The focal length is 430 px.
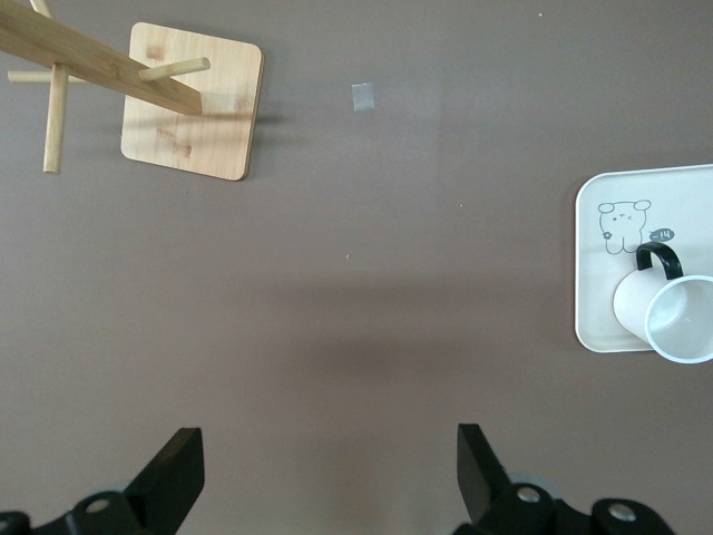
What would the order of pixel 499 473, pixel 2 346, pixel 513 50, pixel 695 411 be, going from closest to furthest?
pixel 499 473
pixel 513 50
pixel 695 411
pixel 2 346

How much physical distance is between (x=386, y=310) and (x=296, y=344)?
0.420ft

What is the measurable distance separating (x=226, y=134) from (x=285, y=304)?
0.225 metres

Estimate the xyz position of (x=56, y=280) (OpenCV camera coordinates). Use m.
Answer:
(-0.417, 0.011, 0.587)

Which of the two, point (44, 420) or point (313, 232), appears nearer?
point (313, 232)

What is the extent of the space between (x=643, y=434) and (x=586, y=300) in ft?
0.655

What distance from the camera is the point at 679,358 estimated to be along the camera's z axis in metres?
0.449

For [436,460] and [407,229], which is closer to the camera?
[407,229]

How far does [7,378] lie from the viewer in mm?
620

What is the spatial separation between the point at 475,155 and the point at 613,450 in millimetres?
427

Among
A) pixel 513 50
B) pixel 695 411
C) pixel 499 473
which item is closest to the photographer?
pixel 499 473

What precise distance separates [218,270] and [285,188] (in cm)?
13.9

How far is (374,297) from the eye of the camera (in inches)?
21.83

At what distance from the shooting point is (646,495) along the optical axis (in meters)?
0.572

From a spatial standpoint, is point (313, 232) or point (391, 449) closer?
point (313, 232)

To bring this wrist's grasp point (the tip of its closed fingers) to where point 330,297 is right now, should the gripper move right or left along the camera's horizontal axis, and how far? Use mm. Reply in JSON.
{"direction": "left", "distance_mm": 28}

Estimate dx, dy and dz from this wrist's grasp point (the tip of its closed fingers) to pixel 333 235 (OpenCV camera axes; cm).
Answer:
(-2.3, -10.8, 38.1)

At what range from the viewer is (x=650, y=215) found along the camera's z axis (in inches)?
20.01

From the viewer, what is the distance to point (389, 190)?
529mm

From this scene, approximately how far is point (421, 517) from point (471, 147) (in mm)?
506

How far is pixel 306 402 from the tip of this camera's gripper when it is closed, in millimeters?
444

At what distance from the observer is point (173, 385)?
600mm

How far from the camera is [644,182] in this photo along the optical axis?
50.2 centimetres

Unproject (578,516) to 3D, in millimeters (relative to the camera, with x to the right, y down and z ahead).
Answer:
(53, 59, 103)

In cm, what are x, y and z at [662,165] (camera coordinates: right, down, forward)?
(35.2, -12.5, 49.9)

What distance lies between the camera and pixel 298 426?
0.596 m

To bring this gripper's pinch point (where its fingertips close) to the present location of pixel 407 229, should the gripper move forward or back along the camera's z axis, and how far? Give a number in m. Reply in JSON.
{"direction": "forward", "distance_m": 0.372}
